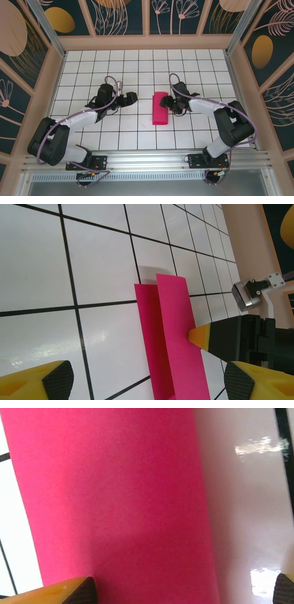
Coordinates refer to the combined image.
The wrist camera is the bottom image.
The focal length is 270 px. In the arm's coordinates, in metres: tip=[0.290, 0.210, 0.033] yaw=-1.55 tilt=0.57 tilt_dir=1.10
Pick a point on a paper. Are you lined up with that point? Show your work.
Paper: pixel (111, 494)
Where the gripper would land: (185, 589)
Gap right in the picture ≈ -0.021 m
Gap up in the picture ≈ 0.033 m
Picture right, in the arm's axes = (cos(yaw), sin(yaw)) = (cos(-1.55), sin(-1.55)) = (0.021, -1.000)
Picture up, in the arm's axes = (-sin(yaw), cos(yaw)) = (1.000, 0.021)
Move = gap right × picture right + gap up × picture up = -0.021 × (0.021, -1.000) + 0.033 × (1.000, 0.021) = (0.033, 0.022) m
New position = tip + move = (0.290, 0.210) + (0.033, 0.022) = (0.323, 0.232) m
Length of the move = √(0.033² + 0.022²) = 0.040 m
Lined up (within 0.02 m)? 0.040 ≥ 0.02, so no
